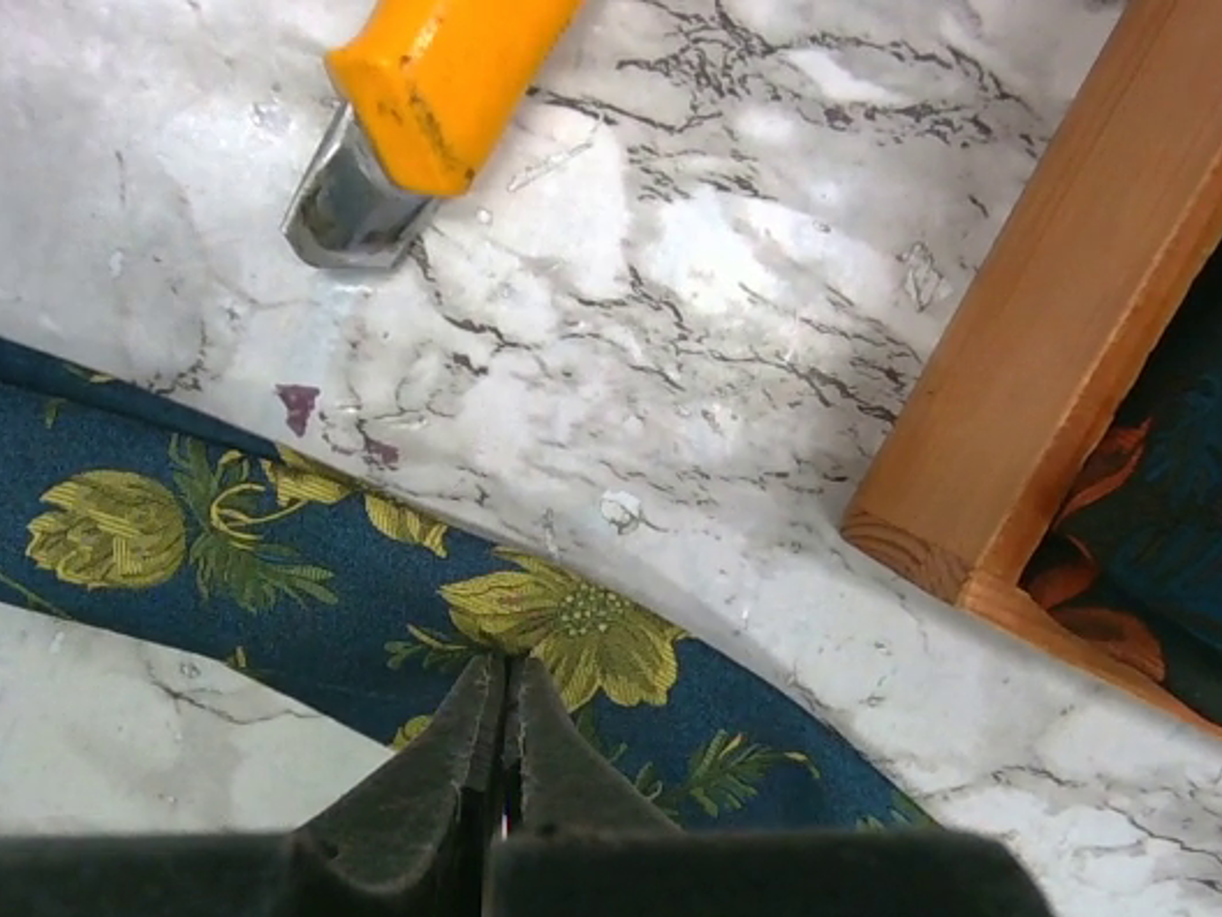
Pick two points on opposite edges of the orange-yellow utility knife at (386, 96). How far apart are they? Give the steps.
True size ≈ 2.8 cm
Edges: (324, 58), (488, 158)
Apparent size = √((488 - 324)² + (158 - 58)²) = 192 px
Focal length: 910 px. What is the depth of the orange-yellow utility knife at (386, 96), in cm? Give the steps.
Distance from the camera = focal length × true size / apparent size = 910 × 2.8 / 192 = 13.3 cm
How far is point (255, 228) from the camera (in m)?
0.156
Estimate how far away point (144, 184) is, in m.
0.154
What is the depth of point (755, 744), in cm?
17.6
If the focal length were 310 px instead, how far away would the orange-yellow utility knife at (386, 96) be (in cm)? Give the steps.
Distance from the camera = focal length × true size / apparent size = 310 × 2.8 / 192 = 4.5 cm
